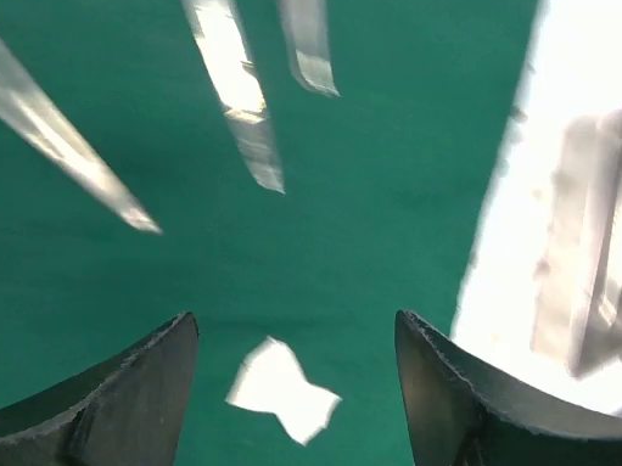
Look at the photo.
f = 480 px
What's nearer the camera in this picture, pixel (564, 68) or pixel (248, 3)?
pixel (248, 3)
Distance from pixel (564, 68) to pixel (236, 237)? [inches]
11.6
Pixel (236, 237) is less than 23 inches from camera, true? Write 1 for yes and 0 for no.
1
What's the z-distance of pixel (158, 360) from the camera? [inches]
4.3
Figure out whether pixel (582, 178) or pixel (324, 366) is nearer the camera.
pixel (324, 366)
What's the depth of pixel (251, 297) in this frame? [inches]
10.2
